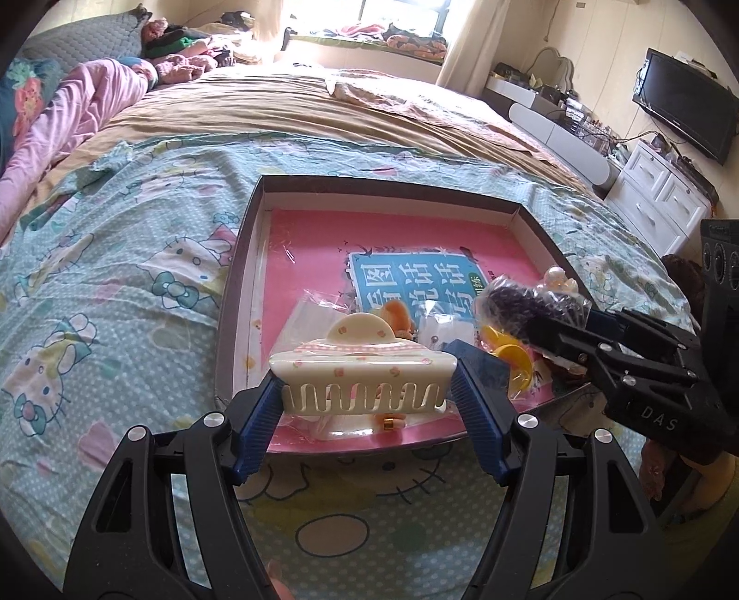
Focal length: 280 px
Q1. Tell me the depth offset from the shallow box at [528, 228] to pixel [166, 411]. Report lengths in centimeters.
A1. -17.8 centimetres

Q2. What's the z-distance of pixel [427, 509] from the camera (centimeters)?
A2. 12.0 centimetres

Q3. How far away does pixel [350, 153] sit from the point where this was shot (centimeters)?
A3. 39.7 centimetres

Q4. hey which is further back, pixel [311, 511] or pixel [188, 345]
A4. pixel [188, 345]

